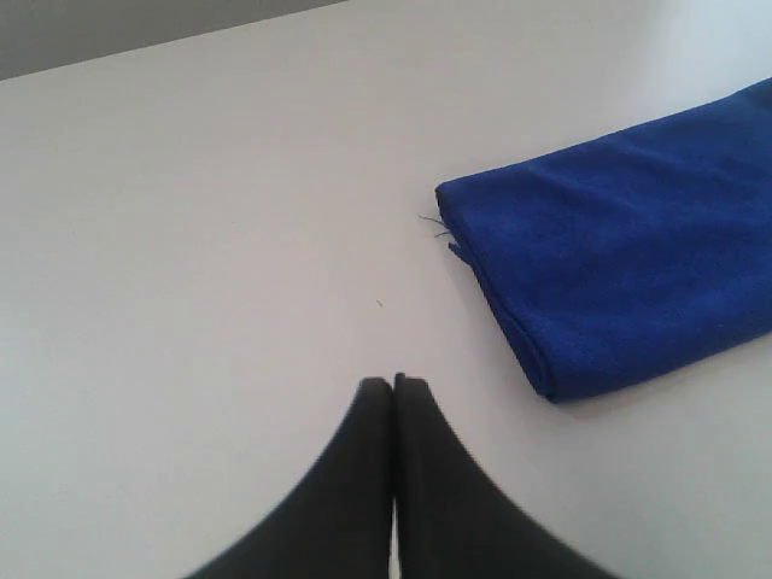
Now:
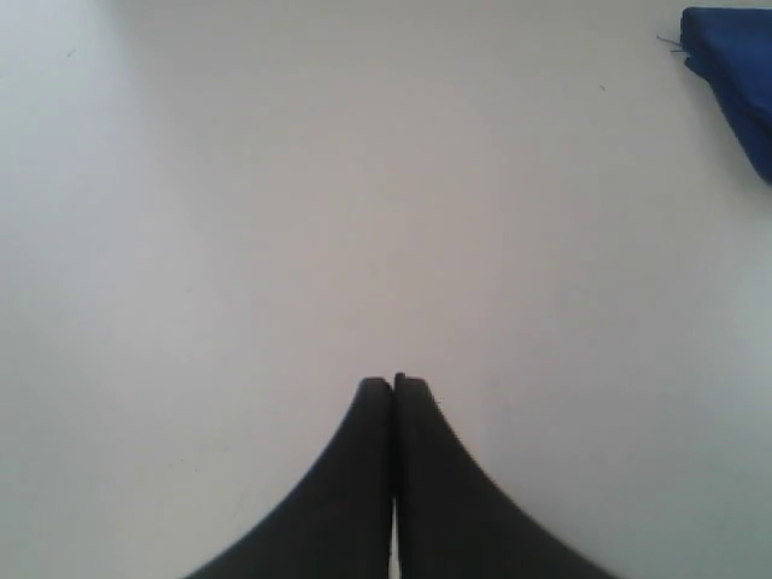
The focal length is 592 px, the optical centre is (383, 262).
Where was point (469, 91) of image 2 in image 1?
[258, 343]
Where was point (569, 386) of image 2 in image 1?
out of view
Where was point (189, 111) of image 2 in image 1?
out of view
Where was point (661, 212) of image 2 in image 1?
hidden
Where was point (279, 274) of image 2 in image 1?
out of view
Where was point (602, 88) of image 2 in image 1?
[382, 300]
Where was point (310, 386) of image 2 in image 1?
out of view
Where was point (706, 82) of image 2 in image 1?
[470, 264]
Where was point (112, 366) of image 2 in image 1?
out of view
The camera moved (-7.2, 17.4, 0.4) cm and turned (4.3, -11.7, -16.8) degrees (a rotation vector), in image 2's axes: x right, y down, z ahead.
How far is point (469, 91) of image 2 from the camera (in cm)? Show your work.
Same point in image 1: (258, 343)
Lens distortion: small
Corrected for the turn = (258, 343) rotated by (-4.3, 11.7, 16.8) degrees = (354, 364)
Shift in y = 364 - 91 = 273 px
Pixels from centre = 364 - 262 = 102 px
Depth = (focal length × move down - pixels from centre × move ahead) / shift = (592 × 17.4 - 102 × 0.4) / 273 = (10300.8 - 40.8) / 273 = 10260 / 273 = 37.6 cm
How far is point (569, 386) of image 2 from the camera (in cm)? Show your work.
Same point in image 1: out of view, so can't triangulate
Depth ≈ 23.4 cm
